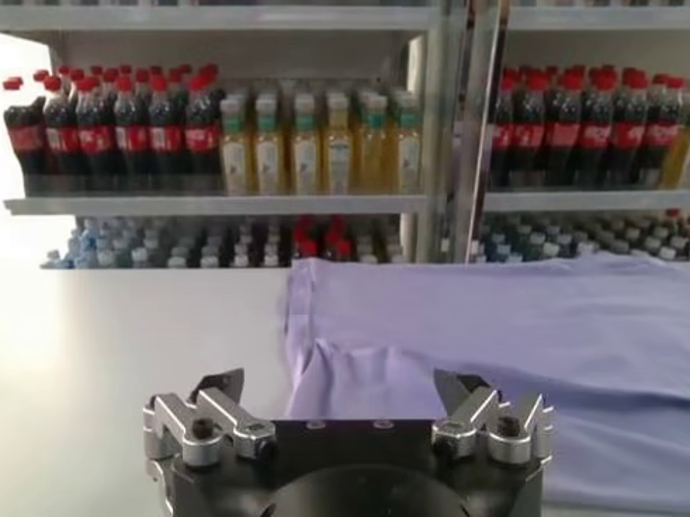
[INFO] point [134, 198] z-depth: 92.9 cm
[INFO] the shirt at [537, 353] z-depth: 35.3 cm
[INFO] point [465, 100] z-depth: 84.5 cm
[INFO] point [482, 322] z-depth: 39.1 cm
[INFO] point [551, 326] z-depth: 38.9 cm
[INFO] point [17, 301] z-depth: 39.0 cm
